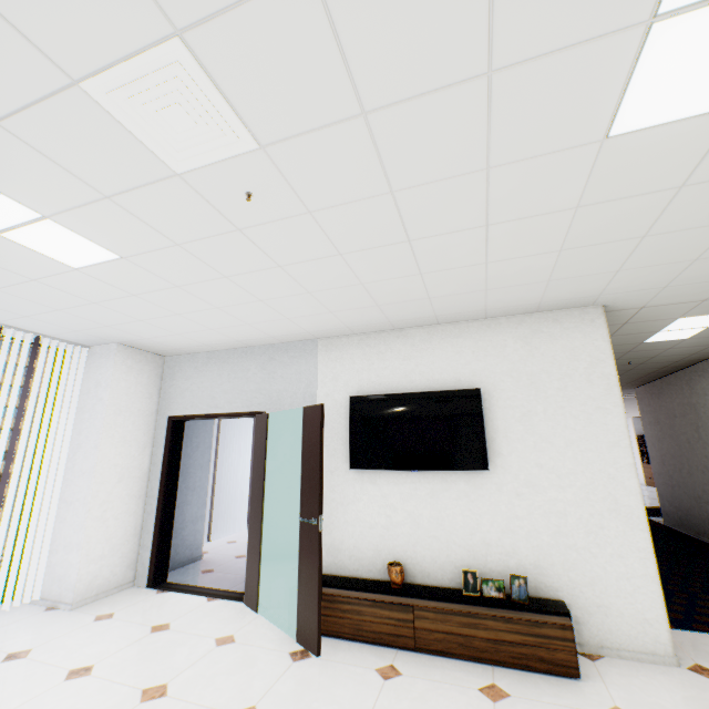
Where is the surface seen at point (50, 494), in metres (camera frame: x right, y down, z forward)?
(-3.71, 1.71, 4.32)

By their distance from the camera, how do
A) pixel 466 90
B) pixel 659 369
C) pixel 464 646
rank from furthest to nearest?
pixel 659 369 > pixel 464 646 > pixel 466 90

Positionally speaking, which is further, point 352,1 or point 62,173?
point 62,173

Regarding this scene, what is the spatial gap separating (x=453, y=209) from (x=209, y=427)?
539 cm

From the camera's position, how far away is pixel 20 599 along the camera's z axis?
13.3 feet

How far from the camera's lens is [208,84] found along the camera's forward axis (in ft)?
4.50

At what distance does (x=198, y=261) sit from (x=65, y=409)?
3.53 m

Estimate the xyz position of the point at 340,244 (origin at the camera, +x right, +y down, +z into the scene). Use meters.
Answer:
(-0.10, -0.76, 2.45)

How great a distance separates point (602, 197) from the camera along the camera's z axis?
202 centimetres

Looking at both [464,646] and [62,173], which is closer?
[62,173]

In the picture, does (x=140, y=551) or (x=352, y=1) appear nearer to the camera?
(x=352, y=1)

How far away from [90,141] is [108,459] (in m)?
3.97

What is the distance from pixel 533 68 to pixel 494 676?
3.72m

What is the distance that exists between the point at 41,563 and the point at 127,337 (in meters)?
2.77

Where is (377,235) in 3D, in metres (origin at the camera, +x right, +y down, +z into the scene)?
(0.15, -0.79, 2.35)

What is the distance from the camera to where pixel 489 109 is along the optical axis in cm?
148

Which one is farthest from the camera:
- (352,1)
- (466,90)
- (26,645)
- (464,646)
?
(26,645)

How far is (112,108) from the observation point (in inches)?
57.4

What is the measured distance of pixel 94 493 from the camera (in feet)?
13.6

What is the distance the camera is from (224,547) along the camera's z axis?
6230 mm

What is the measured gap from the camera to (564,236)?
2381mm

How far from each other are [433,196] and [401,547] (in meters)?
3.26

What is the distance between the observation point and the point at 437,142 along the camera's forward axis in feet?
5.39
